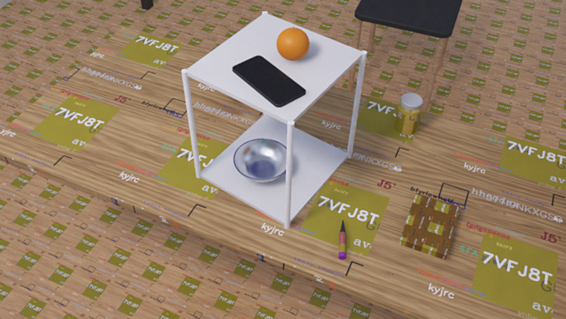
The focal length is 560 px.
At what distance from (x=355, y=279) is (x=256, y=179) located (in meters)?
0.325

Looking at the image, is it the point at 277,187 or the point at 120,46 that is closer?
the point at 277,187

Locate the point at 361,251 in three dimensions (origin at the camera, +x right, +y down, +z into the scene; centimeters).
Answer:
(17.4, 20.3, 123.3)

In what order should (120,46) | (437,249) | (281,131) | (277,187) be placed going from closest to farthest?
(437,249)
(277,187)
(281,131)
(120,46)

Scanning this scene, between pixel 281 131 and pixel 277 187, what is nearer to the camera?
pixel 277 187

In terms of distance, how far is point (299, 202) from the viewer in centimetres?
131.5

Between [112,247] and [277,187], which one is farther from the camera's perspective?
[112,247]

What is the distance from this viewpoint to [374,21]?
2.481 metres

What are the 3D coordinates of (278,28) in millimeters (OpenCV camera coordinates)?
(-9, -297, 1264)

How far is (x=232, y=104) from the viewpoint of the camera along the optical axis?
1572 millimetres

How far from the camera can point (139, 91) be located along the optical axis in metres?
1.604

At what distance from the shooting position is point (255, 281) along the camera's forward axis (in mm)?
2058

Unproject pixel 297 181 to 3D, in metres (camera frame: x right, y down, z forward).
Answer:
(0.036, 0.053, 1.361)

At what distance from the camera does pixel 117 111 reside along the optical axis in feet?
5.057

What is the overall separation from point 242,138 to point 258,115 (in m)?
0.109

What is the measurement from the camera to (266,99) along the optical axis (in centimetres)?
108.7

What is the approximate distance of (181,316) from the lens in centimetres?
195.7

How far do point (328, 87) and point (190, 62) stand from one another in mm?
708

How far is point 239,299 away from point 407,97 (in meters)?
0.995

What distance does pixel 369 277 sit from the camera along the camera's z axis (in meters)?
1.187

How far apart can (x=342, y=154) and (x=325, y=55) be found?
0.320 metres

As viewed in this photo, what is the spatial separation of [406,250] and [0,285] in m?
1.547

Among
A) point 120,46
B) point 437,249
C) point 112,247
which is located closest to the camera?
point 437,249
